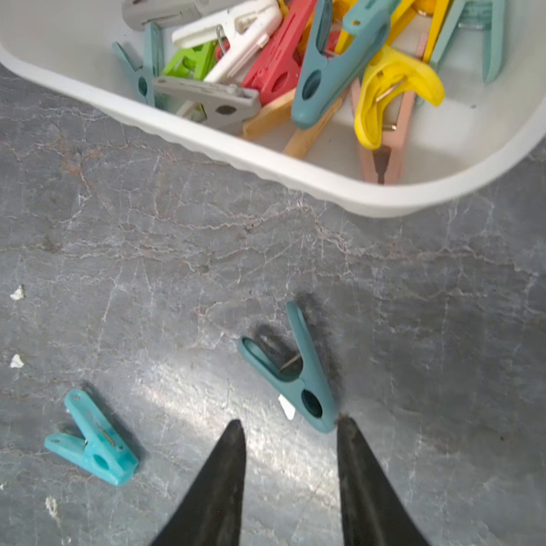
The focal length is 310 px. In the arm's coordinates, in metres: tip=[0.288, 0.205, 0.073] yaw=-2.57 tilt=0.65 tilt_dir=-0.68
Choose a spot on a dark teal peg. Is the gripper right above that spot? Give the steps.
Dark teal peg: at (316, 381)
Spot straight below the gripper: (310, 399)
Error right in the picture ≈ 0.003 m
Error up in the picture ≈ 0.009 m
Picture right, in the arm's axes = (cos(yaw), sin(yaw)) = (cos(-2.57), sin(-2.57)) = (-0.841, -0.541)
Picture up, in the arm's axes = (-sin(yaw), cos(yaw)) = (0.541, -0.841)
Move = error right * picture right + error up * picture up = 0.003 * (-0.841, -0.541) + 0.009 * (0.541, -0.841) = (0.002, -0.009) m
Goal = tip + move = (0.288, 0.205) + (0.002, -0.009) = (0.290, 0.196) m
Length of the move = sqrt(0.002^2 + (-0.009)^2) = 0.009 m
Lined up (within 0.02 m)? 0.009 < 0.02, so yes
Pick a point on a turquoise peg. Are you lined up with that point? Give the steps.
Turquoise peg: at (94, 442)
Spot straight below the gripper: (310, 399)
Error right in the picture ≈ -0.120 m
Error up in the picture ≈ -0.029 m
Picture right, in the arm's axes = (cos(yaw), sin(yaw)) = (cos(-2.57), sin(-2.57)) = (-0.841, -0.541)
Picture up, in the arm's axes = (-sin(yaw), cos(yaw)) = (0.541, -0.841)
Move = error right * picture right + error up * picture up = -0.120 * (-0.841, -0.541) + (-0.029) * (0.541, -0.841) = (0.085, 0.089) m
Goal = tip + move = (0.288, 0.205) + (0.085, 0.089) = (0.373, 0.294) m
Length of the move = sqrt(0.085^2 + 0.089^2) = 0.123 m
Lined up (within 0.02 m)? 0.123 >= 0.02, so no
